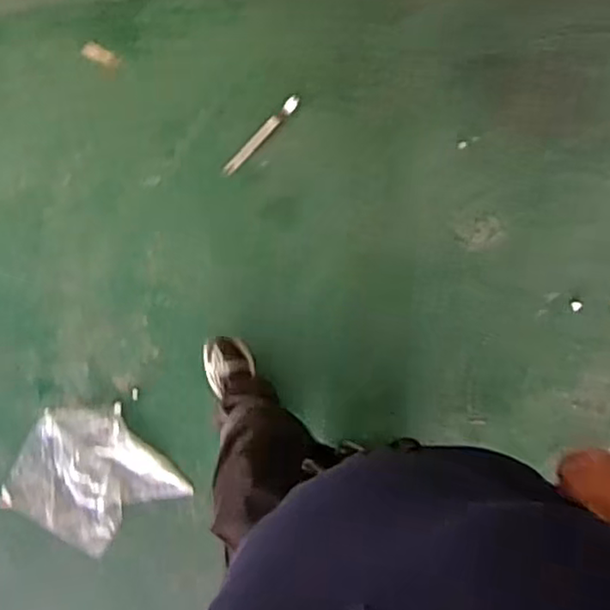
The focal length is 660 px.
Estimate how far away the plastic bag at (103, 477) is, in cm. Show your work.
Edge pixels: (42, 413), (193, 494)
Actual size ≈ 43.3 cm
Apparent size = √((193 - 42)² + (494 - 413)²) = 171 px
Depth = focal length · actual size / apparent size = 660 · 43.3 / 171 = 167.1 cm
